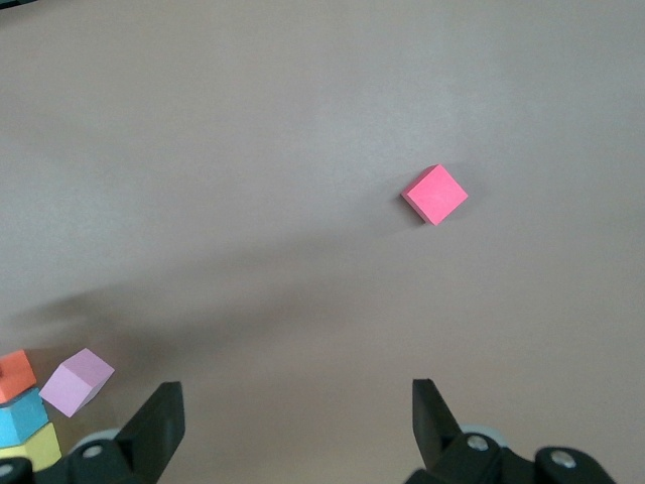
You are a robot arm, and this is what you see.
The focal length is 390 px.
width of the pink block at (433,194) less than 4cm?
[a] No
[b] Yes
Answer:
[a] No
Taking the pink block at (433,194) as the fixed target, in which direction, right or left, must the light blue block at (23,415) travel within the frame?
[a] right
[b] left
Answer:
[a] right
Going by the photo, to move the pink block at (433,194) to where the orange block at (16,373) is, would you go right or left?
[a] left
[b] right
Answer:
[a] left
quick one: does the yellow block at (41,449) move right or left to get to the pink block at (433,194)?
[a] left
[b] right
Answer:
[b] right
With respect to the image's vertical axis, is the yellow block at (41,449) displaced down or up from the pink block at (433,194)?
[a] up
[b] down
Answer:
[b] down
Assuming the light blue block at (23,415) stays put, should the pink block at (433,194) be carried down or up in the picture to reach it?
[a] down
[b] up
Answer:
[a] down
